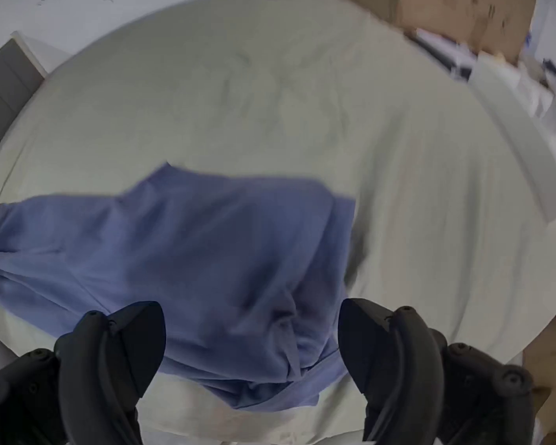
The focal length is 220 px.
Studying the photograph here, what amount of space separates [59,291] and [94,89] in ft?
1.43

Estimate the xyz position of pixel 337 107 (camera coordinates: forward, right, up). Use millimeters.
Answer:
(230, 72, 129)

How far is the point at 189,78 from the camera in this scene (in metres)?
0.27

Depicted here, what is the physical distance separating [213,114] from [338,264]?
21.2 centimetres

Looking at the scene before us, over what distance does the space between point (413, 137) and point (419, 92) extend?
10.3 cm

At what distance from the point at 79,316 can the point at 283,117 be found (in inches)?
12.08

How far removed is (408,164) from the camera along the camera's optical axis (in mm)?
200

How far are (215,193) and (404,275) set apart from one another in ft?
0.57

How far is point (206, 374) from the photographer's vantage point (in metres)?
0.13

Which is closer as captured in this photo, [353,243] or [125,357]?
[125,357]

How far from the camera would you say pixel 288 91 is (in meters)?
0.24

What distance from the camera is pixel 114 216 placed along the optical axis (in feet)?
0.61

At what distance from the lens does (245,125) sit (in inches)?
8.85

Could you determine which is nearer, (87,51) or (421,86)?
(421,86)

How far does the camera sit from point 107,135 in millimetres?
242

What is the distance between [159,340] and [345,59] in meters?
0.39

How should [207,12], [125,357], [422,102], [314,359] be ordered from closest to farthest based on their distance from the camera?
[125,357] → [314,359] → [422,102] → [207,12]

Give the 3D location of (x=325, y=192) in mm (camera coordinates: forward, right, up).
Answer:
(190, 41, 25)

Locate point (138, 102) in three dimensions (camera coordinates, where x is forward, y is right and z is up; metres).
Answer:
(0.263, -0.211, 0.183)

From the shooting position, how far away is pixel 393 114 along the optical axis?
0.23 meters

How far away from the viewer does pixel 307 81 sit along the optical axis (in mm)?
249

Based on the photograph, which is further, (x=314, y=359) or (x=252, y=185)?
(x=252, y=185)

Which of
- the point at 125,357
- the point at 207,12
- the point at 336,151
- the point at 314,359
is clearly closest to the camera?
the point at 125,357
